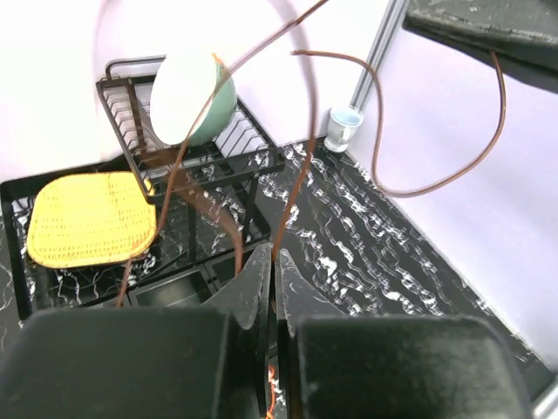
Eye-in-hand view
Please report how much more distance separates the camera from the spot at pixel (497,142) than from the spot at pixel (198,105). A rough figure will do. 15 centimeters
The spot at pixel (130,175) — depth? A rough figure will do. 66 centimeters
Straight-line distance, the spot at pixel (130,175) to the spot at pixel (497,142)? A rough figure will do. 71 centimeters
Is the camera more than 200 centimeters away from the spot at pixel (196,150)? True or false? False
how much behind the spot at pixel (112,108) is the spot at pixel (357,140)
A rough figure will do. 36 centimeters
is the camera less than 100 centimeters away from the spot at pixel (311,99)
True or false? True
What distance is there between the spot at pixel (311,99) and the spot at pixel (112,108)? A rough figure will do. 43 centimeters
